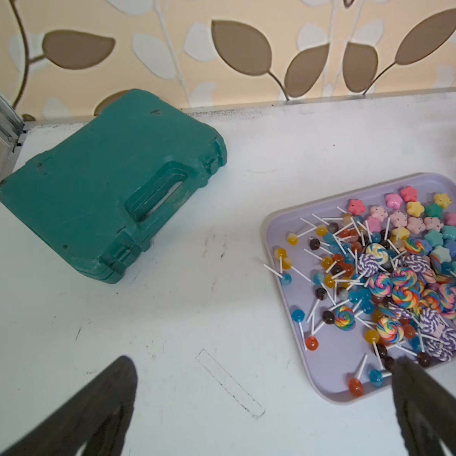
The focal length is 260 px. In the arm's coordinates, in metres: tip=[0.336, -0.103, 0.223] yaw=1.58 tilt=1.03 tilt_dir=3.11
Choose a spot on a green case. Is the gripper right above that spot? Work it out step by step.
Green case: pixel (113, 186)
Going straight down, the gripper lands at: (254, 388)
Error right in the image ≈ -0.182 m
Error up in the image ≈ 0.204 m
Image right, in the arm's axes = (cos(yaw), sin(yaw)) = (cos(1.58), sin(1.58)) = (-0.009, 1.000)
Image up, in the arm's axes = (-sin(yaw), cos(yaw)) = (-1.000, -0.009)
Move = error right * image right + error up * image up = -0.182 * (-0.009, 1.000) + 0.204 * (-1.000, -0.009) = (-0.202, -0.184) m
New position = tip + move = (0.336, -0.103) + (-0.202, -0.184) = (0.134, -0.287) m
Length of the move = sqrt((-0.202)^2 + (-0.184)^2) = 0.273 m
Lined up (within 0.02 m)? 0.273 >= 0.02, so no
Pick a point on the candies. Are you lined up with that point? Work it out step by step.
Candies: pixel (399, 282)
Going straight down, the gripper lands at: (254, 388)
Error right in the image ≈ 0.169 m
Error up in the image ≈ 0.098 m
Image right, in the arm's axes = (cos(yaw), sin(yaw)) = (cos(1.58), sin(1.58)) = (-0.009, 1.000)
Image up, in the arm's axes = (-sin(yaw), cos(yaw)) = (-1.000, -0.009)
Move = error right * image right + error up * image up = 0.169 * (-0.009, 1.000) + 0.098 * (-1.000, -0.009) = (-0.100, 0.168) m
New position = tip + move = (0.336, -0.103) + (-0.100, 0.168) = (0.236, 0.065) m
Length of the move = sqrt((-0.100)^2 + 0.168^2) = 0.196 m
Lined up (within 0.02 m)? 0.196 >= 0.02, so no
